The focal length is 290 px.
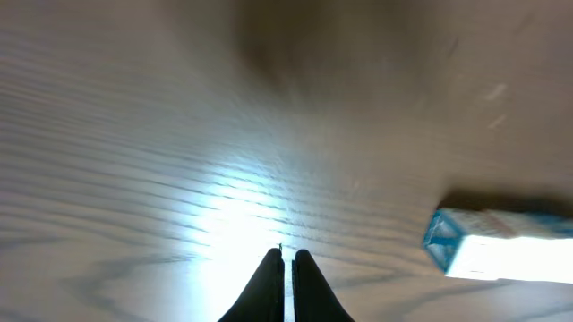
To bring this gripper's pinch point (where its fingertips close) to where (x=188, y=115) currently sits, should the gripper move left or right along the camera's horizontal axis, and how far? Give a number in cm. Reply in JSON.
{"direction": "left", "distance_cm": 5.0}

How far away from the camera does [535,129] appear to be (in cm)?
17.1

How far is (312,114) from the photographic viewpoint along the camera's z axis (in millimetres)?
154

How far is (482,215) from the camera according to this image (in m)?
0.182

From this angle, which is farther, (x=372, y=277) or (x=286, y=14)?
(x=372, y=277)

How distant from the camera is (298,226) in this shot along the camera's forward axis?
6.95 inches

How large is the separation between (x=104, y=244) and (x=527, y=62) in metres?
0.258

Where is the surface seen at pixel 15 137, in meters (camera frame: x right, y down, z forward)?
(-0.135, -0.012, 0.142)

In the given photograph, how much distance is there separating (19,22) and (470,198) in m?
0.254

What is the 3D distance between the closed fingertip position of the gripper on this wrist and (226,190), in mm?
78

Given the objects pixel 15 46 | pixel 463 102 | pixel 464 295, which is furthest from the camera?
pixel 464 295

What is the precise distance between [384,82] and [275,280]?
0.393 feet

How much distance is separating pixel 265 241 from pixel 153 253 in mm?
67

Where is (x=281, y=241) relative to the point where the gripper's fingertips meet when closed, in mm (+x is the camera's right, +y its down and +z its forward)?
(-4, 15, 83)

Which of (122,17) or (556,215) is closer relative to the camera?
(122,17)

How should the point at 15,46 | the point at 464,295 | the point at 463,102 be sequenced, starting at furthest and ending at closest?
the point at 464,295 > the point at 463,102 > the point at 15,46

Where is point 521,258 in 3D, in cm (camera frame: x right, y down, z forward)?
(13.2, 5.5, 16.3)

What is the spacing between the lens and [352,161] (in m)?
0.165

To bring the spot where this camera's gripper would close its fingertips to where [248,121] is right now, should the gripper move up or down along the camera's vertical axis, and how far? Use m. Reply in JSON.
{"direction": "up", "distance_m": 0.055}

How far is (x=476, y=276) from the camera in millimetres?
165

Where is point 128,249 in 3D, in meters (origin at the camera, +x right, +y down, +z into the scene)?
(-0.094, 0.052, 0.170)

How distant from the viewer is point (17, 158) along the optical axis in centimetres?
14.6

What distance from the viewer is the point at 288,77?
14.6cm

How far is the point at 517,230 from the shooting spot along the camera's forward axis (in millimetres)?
168

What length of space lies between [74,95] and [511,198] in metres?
0.258

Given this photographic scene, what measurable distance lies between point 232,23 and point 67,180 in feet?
0.388

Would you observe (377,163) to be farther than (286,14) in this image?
Yes
